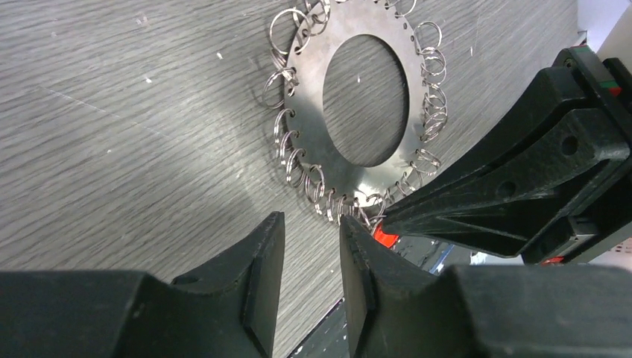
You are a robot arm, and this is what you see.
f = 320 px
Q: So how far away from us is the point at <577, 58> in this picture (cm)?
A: 13.8 centimeters
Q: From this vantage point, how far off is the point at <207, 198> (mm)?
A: 155 millimeters
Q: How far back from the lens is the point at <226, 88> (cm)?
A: 15.5 centimeters
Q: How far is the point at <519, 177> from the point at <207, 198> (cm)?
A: 14.5 centimeters
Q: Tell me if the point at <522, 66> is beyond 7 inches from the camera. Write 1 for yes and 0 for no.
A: 1
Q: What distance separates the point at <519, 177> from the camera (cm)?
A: 14.4 centimeters
